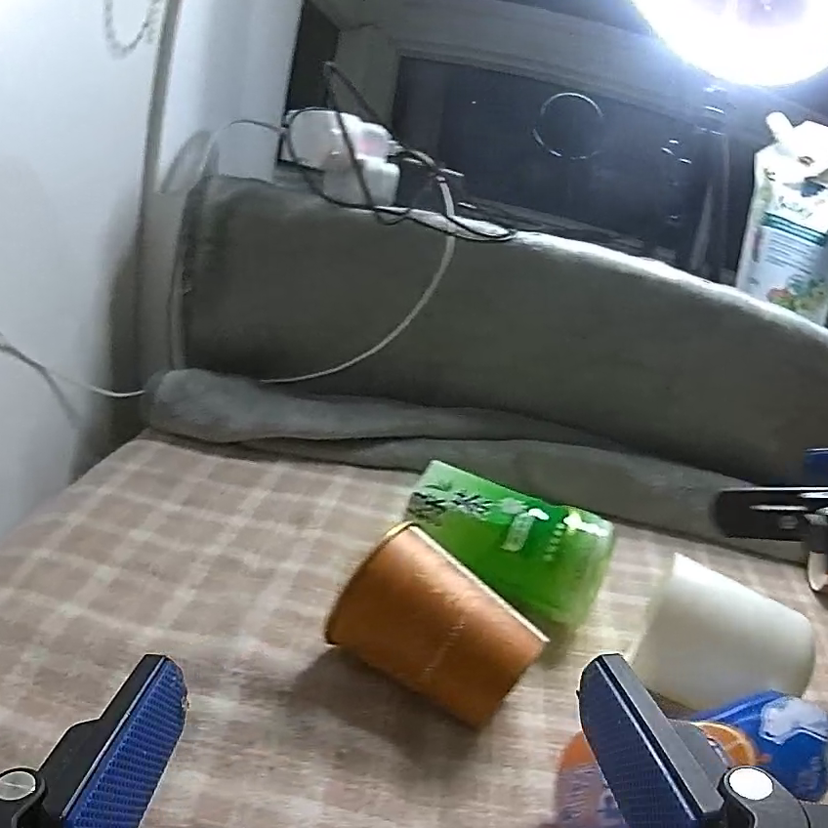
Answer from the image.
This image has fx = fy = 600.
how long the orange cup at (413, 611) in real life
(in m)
0.082
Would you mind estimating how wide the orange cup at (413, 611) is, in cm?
5.7
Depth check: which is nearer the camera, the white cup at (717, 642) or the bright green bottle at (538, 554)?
white cup
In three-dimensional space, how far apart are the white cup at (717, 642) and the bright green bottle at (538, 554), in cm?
10.6
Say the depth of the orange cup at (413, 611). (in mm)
248
